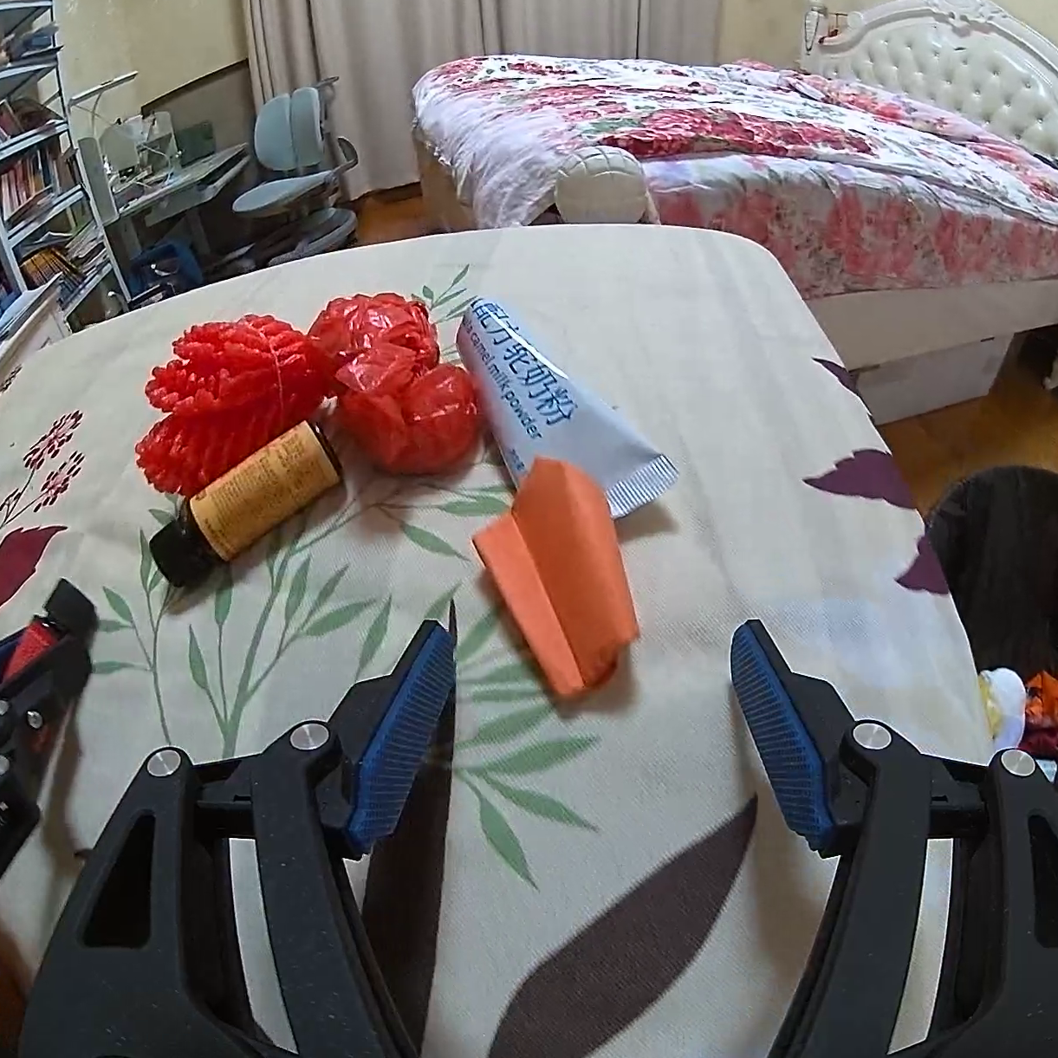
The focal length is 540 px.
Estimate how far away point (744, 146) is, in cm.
55.0
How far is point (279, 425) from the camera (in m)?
0.164
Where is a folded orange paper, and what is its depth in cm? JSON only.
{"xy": [562, 571], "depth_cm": 12.9}
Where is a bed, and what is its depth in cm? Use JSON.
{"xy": [764, 138], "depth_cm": 58.2}
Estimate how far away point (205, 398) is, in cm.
13.3
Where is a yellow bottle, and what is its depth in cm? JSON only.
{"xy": [255, 497], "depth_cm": 14.0}
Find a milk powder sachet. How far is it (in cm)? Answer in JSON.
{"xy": [549, 411], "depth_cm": 16.0}
